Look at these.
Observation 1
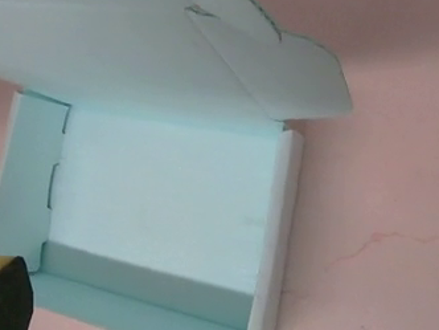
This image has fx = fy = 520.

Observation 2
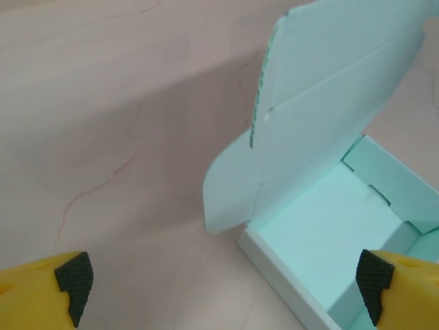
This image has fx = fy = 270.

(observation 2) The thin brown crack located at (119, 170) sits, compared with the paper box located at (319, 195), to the left in the photo.
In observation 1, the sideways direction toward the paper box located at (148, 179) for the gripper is left.
